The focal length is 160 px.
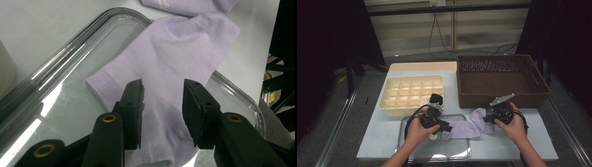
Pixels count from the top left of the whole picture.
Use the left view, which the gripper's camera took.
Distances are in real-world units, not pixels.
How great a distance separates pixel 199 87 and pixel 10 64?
0.367 ft

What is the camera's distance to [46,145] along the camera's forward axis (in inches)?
2.22

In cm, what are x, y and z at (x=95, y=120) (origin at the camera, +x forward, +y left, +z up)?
(11.3, 3.7, -2.6)

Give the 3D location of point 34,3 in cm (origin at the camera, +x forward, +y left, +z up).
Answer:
(12.6, 9.0, 6.4)

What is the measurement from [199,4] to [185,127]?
0.502 feet

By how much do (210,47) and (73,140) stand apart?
0.149m

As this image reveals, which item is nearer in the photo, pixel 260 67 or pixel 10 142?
pixel 10 142

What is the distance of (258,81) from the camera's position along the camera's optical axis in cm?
20.5

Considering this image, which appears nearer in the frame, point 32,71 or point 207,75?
point 32,71

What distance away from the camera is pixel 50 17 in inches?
5.00

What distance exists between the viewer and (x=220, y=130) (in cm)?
6.7

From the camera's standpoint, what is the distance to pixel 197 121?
3.03 inches

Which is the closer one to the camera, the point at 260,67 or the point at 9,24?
the point at 9,24

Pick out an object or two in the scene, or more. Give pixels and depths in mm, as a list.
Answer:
- tray [65,64]: 118 mm

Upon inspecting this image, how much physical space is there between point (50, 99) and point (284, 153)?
0.416ft

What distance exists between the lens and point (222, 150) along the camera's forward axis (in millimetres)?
67

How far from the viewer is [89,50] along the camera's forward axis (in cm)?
12.9

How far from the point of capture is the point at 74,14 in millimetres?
136
